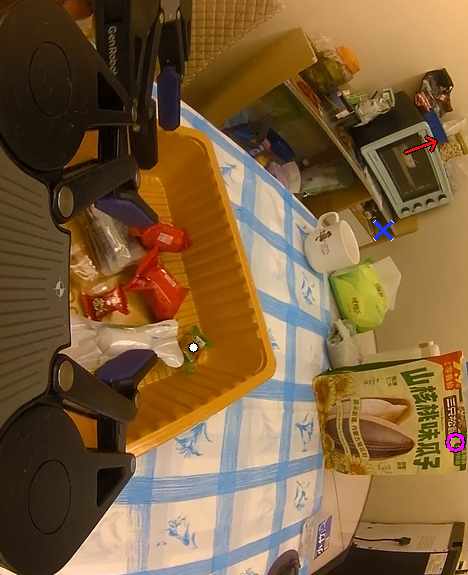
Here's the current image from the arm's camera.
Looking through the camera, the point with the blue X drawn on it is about one hundred twenty-three centimetres away.
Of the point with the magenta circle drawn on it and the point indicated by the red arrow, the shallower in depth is the point with the magenta circle drawn on it.
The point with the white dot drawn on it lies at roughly twenty-eight centimetres from the camera.
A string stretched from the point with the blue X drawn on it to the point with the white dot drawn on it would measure one hundred twenty-four centimetres.
